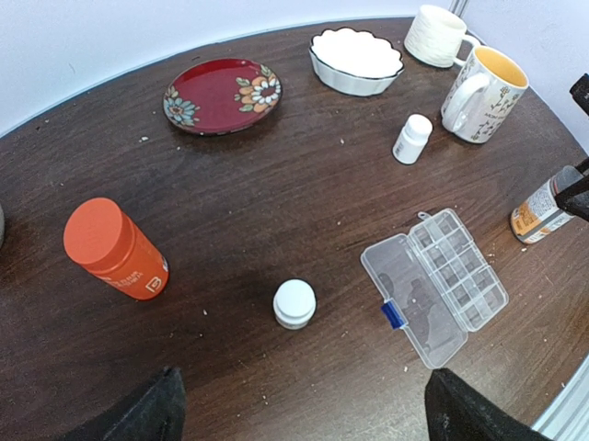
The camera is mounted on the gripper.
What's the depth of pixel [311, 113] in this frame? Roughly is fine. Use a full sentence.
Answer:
From where the picture was taken, pixel [311, 113] is about 386 mm away.
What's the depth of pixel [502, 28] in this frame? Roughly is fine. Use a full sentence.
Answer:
From where the picture was taken, pixel [502, 28] is about 548 mm away.
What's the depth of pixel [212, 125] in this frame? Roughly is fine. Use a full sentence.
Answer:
From where the picture was taken, pixel [212, 125] is about 356 mm away.
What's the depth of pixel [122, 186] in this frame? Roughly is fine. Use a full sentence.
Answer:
From where the picture was taken, pixel [122, 186] is about 319 mm away.
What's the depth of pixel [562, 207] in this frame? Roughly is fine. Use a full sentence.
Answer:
From where the picture was taken, pixel [562, 207] is about 252 mm away.
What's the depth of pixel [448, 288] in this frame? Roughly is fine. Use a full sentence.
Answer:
From where the picture was taken, pixel [448, 288] is about 294 mm away.
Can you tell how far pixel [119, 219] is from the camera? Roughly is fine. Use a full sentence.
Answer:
By my estimate, pixel [119, 219] is 189 mm from the camera.
